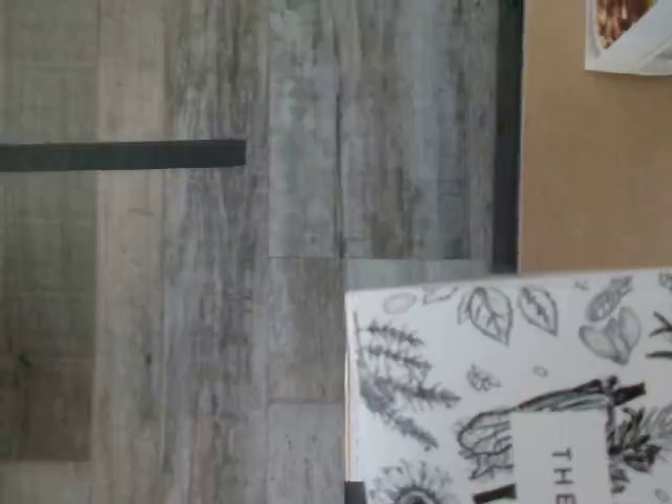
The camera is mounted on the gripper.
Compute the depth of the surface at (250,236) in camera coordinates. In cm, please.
42.7 centimeters
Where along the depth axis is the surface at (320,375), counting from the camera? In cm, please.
42.4 centimeters
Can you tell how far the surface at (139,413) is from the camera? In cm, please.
42.9 centimeters
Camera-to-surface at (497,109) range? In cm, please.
42.1 centimeters
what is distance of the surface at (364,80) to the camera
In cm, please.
42.6 centimeters
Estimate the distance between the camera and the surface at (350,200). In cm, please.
42.5 centimeters
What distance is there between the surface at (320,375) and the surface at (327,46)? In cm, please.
22.1 centimeters
